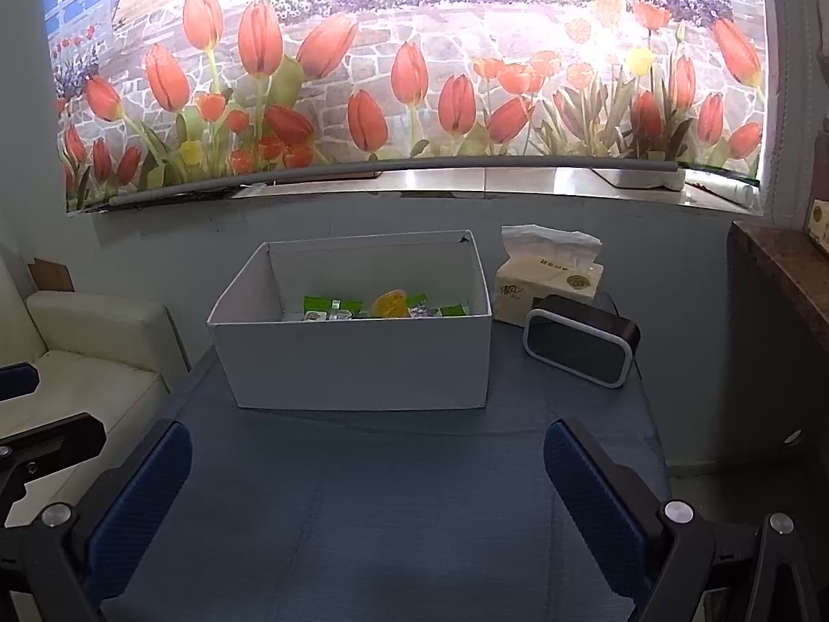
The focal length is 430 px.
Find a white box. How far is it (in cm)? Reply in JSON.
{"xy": [280, 359], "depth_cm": 43.2}
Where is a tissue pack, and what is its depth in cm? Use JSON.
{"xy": [546, 262], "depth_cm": 52.2}
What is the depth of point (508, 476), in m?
0.357
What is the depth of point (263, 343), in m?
0.424
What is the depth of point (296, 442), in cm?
42.7
